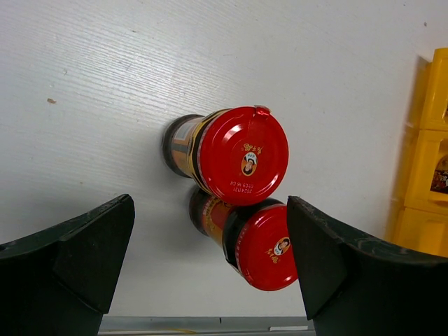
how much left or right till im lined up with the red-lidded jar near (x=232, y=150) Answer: To be in line with the red-lidded jar near (x=232, y=150), the fingertips should slide 1.4 cm right.
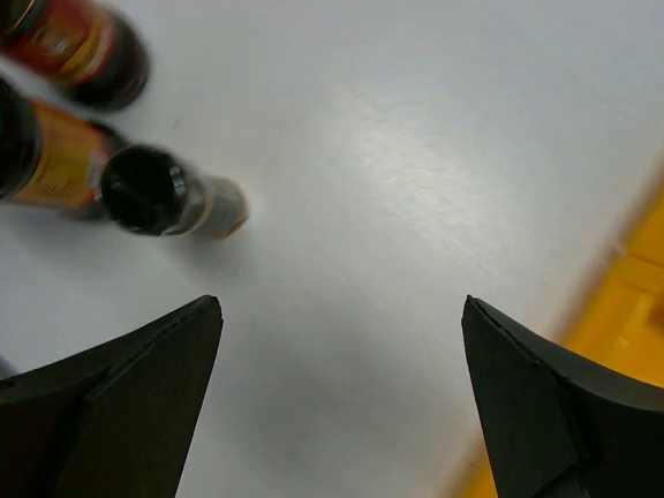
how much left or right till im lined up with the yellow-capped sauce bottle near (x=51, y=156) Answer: To be in line with the yellow-capped sauce bottle near (x=51, y=156), the fingertips should slide 14.4 cm left.
